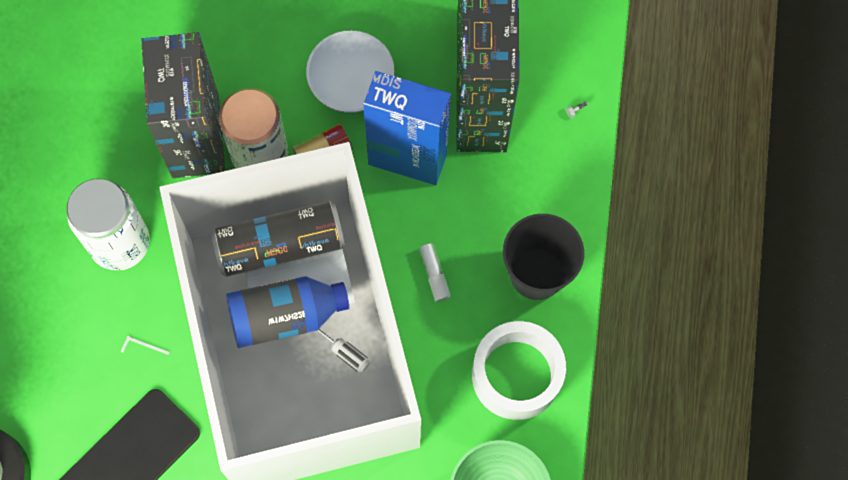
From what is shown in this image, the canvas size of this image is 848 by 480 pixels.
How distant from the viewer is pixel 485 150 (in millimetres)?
1706

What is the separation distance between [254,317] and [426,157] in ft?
0.876

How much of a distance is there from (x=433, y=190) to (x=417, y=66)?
15.6 centimetres

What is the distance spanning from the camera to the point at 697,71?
8.089 ft

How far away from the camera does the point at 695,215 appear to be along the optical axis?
239.1cm

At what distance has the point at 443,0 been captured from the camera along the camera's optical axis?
1.768 metres

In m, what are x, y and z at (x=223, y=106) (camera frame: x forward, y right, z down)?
(1.595, -0.217, -0.144)

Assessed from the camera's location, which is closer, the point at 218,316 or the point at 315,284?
the point at 315,284

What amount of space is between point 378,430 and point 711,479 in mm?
971

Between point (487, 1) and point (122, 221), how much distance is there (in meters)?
0.446

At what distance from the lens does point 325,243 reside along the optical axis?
5.105ft

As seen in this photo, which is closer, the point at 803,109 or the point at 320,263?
the point at 320,263

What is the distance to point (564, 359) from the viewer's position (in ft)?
5.221

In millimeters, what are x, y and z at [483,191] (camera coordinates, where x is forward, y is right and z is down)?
(1698, 68, -56)

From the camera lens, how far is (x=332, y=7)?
176.4 centimetres

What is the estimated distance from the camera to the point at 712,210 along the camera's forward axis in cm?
239.4

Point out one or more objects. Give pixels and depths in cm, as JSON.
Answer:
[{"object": "battery", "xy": [434, 273], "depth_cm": 164.9}, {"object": "box", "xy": [486, 73], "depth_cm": 151.2}]

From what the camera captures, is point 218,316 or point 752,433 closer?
point 218,316
